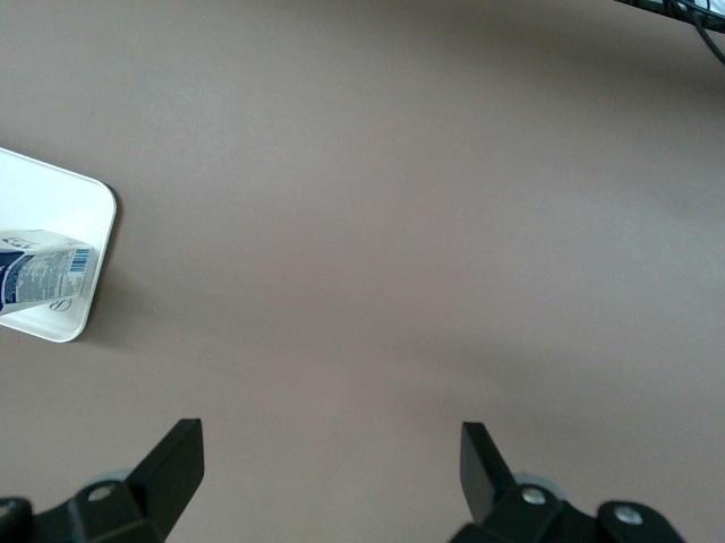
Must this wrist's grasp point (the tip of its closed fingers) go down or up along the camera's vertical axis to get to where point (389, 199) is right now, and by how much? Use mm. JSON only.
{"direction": "up", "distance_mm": 152}

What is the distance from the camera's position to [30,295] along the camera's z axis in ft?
1.56

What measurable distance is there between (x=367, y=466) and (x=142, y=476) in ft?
1.72

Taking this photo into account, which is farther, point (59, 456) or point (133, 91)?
point (59, 456)

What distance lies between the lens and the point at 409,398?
58.0cm

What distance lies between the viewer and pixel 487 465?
11.8 cm

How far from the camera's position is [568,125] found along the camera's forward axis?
54.0cm

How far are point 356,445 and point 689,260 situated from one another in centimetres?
49.5

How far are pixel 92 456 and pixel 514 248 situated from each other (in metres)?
0.63

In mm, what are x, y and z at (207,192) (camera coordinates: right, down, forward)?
(-200, -102, 554)

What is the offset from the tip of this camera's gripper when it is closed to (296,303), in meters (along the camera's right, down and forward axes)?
(-0.079, -0.020, 0.405)

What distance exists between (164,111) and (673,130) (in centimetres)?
63.3

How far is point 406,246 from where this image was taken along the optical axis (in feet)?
1.83

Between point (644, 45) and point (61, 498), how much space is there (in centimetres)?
96.4

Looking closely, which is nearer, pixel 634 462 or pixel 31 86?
pixel 31 86

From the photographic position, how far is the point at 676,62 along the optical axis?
0.53 metres

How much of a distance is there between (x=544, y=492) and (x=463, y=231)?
471mm

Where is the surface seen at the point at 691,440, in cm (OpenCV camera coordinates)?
(43.7, 22.5, 58.2)

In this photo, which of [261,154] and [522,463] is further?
[522,463]

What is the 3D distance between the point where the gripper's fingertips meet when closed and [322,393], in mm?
432

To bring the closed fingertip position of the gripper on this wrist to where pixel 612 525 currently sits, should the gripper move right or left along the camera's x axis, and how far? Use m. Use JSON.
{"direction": "right", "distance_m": 0.064}

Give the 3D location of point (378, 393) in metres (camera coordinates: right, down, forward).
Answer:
(0.018, 0.159, 0.580)

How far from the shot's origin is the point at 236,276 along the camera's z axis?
566mm

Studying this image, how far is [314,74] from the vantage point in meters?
0.54

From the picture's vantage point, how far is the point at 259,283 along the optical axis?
566mm
